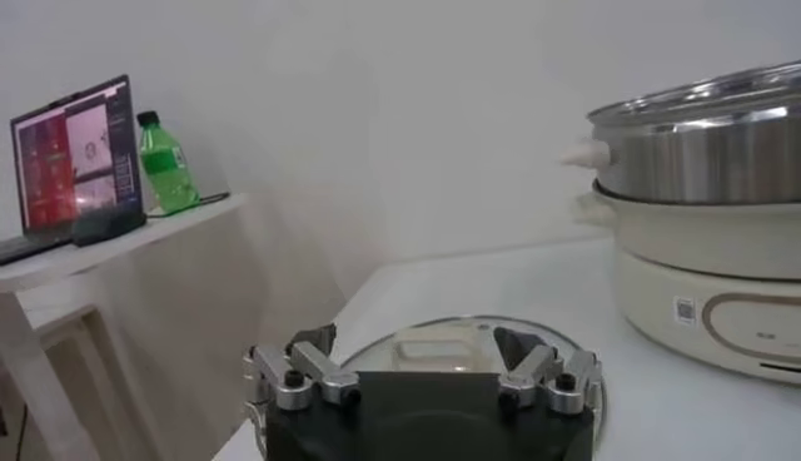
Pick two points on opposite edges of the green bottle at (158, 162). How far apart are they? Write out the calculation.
True size ≈ 6.3 cm
Edge pixels: (144, 168), (182, 153)
Size in the image = √((182 − 144)² + (168 − 153)²) = 41 px
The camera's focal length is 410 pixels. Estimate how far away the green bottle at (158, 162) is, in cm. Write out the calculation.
Distance from the camera = focal length × true size / size in the image = 410 × 6.3 / 41 = 63.0 cm
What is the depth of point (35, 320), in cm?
119.0
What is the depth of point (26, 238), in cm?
78.1
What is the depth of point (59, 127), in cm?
83.2
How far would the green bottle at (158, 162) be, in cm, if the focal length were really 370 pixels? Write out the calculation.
Distance from the camera = focal length × true size / size in the image = 370 × 6.3 / 41 = 56.9 cm
